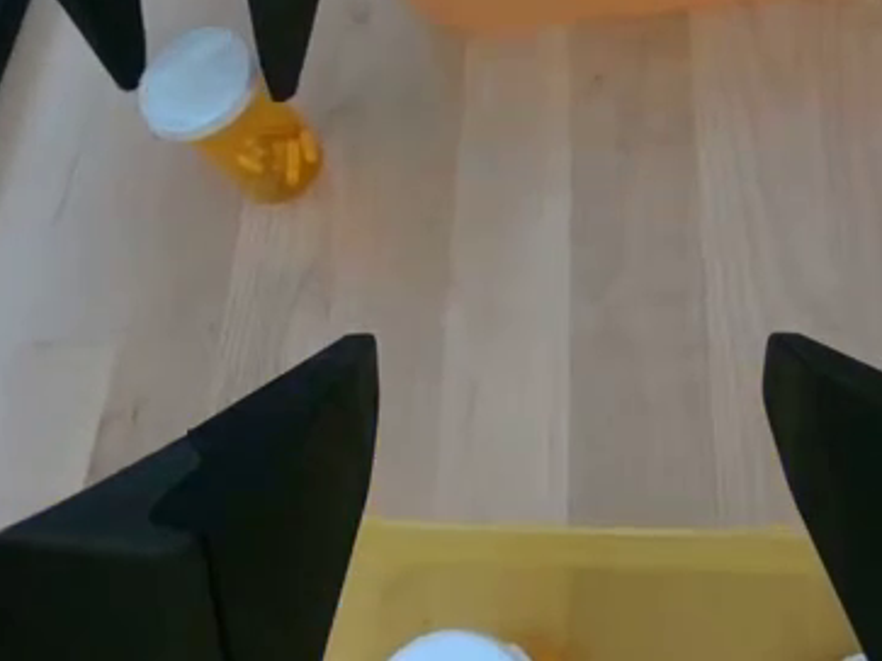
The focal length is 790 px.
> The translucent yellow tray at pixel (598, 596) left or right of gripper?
right
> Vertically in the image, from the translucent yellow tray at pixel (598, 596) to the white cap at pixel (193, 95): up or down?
up
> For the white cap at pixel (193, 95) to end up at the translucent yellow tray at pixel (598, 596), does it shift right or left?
right
